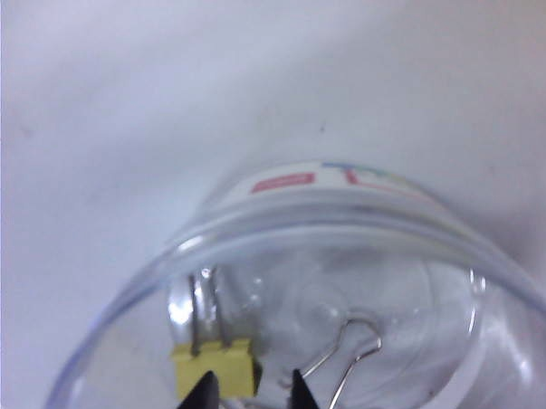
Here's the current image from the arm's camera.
pointing at the box located at (317, 218): required horizontal and vertical move
Use millimetres. Right by 15 mm, up by 19 mm.
The box located at (317, 218): still ahead of the fingertips after they advance 87 mm in the direction they face? Reply YES or NO. NO.
